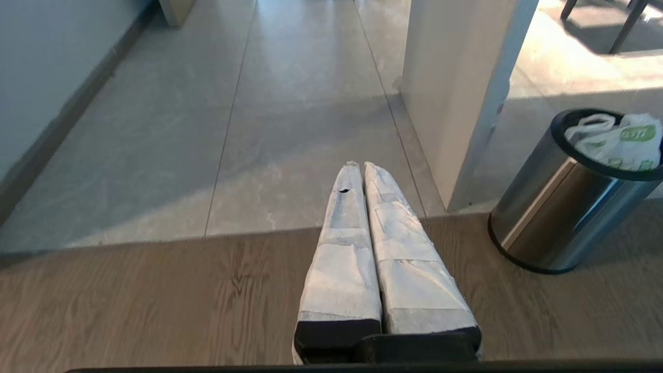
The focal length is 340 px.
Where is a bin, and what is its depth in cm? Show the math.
Pixel: (570, 197)
Opposite edges: (532, 153), (609, 232)
Size in pixels = √((609 − 532)² + (232 − 153)²) = 110 px
Actual size ≈ 22.4 cm
Distance from the camera = focal length × actual size ÷ size in pixels = 340 × 22.4 ÷ 110 = 69.2 cm
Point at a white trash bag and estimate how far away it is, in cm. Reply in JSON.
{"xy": [622, 145], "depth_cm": 58.5}
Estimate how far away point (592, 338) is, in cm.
70.5
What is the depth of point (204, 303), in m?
0.783
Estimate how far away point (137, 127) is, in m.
1.245
